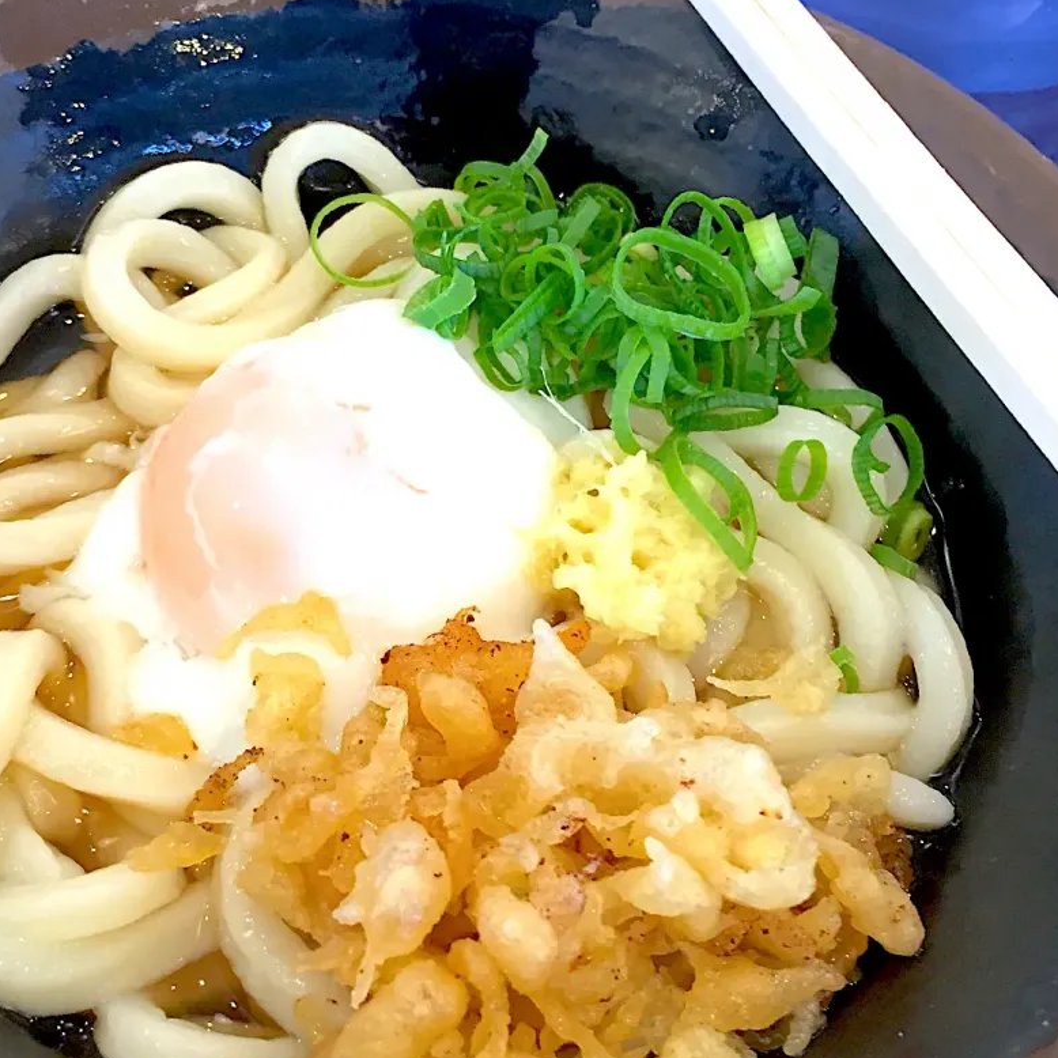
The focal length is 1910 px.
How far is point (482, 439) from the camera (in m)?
0.23
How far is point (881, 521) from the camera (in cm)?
23.5
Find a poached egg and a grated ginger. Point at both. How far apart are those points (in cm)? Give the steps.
Poached egg: at (320, 516), depth ≈ 22.5 cm
Grated ginger: at (631, 547), depth ≈ 21.9 cm
Difference across the image ≈ 3.6 cm
Depth difference = 22.5 - 21.9 = 0.6 cm
Straight-line distance = √(difference across the image² + depth difference²) = √(3.6² + 0.6²) = 3.6 cm
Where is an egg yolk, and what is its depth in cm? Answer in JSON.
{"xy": [257, 498], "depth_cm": 22.7}
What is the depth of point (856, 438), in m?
0.24
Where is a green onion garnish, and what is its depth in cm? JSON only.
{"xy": [645, 324], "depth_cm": 22.8}
